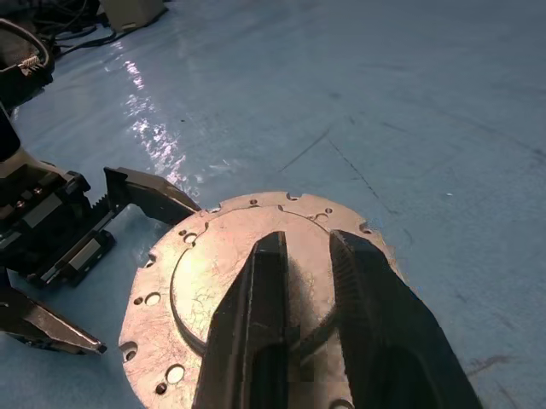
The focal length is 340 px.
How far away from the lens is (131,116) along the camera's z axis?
1.118ft

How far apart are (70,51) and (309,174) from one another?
0.597m

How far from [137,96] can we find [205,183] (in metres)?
0.204

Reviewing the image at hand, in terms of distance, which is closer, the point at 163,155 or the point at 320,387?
the point at 320,387

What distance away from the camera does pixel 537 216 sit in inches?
6.15

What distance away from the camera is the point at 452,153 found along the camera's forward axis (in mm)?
198

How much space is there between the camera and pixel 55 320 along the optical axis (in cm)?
13.8

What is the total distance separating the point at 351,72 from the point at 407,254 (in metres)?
0.198

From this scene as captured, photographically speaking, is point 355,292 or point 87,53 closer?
point 355,292

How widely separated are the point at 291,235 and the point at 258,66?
288 millimetres

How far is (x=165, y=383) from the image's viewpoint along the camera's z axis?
0.090m

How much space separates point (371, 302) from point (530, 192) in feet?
0.495

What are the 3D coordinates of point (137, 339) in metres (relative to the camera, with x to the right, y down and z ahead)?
(-0.039, 0.040, 0.099)

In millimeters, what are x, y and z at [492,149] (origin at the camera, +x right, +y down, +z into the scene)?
(130, -32, 193)

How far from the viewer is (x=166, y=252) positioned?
12.2 centimetres

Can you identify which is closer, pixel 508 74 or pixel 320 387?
pixel 320 387

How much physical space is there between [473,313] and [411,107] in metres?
0.157

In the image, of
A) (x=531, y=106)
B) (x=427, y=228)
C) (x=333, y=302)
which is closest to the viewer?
(x=333, y=302)

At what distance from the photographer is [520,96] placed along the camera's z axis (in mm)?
221

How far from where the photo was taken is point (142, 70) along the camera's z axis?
434 millimetres

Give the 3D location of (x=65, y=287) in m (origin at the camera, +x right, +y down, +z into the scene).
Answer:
(-0.117, 0.048, 0.194)

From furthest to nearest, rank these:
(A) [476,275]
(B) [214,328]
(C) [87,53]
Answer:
(C) [87,53], (A) [476,275], (B) [214,328]

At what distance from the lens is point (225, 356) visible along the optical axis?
0.060m
